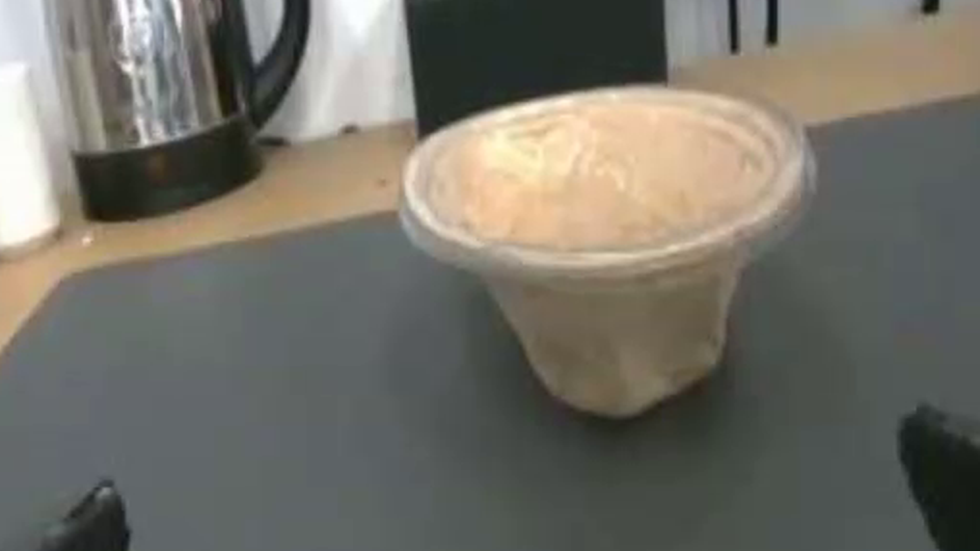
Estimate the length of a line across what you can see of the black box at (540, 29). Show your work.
Actual span ≈ 19.7 cm
Edge pixels: (409, 55), (662, 5)
Span in pixels = √((662 − 409)² + (55 − 5)²) = 258 px
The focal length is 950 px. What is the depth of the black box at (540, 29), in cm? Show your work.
Depth = focal length × actual span / span in pixels = 950 × 19.7 / 258 = 72.5 cm
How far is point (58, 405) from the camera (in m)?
0.455
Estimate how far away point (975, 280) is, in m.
0.392
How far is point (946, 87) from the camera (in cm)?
64.0
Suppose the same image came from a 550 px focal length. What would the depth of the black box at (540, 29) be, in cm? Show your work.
Depth = focal length × actual span / span in pixels = 550 × 19.7 / 258 = 42.0 cm
